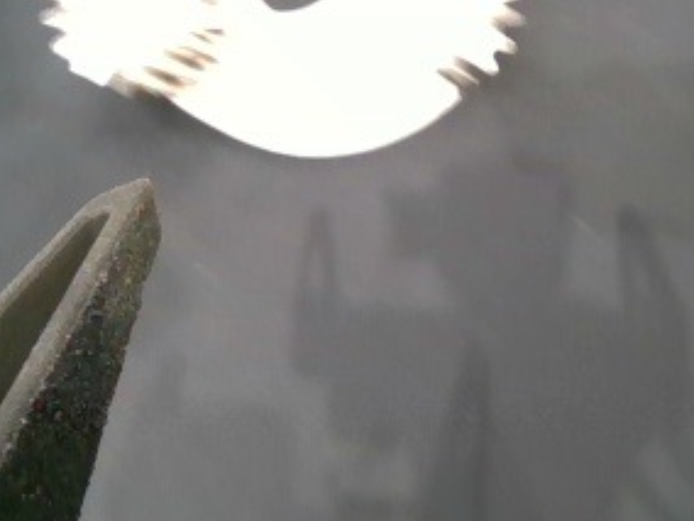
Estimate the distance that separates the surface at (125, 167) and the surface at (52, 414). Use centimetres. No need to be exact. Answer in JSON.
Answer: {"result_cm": 22}
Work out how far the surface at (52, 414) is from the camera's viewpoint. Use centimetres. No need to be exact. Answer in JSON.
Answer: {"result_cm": 9}
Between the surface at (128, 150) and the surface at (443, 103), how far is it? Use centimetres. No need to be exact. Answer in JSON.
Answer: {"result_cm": 12}
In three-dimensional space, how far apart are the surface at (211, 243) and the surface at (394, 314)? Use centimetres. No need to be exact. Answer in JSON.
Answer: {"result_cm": 7}
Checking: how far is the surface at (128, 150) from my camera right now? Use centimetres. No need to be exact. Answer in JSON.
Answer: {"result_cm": 29}
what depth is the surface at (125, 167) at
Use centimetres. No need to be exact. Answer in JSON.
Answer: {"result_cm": 29}
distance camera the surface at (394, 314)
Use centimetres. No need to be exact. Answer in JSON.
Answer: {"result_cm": 28}
